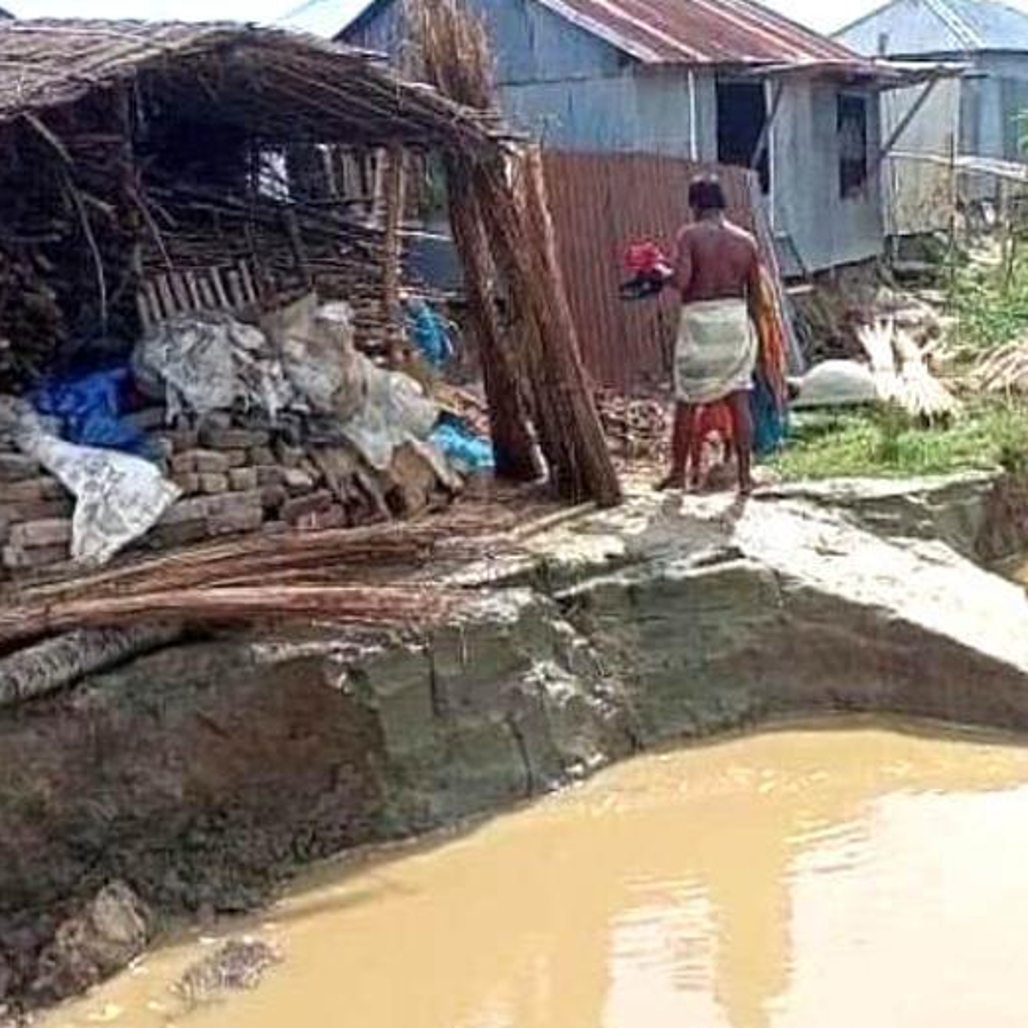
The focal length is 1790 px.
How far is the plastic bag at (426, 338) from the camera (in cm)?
985.2
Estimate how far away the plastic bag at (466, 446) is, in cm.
836.7
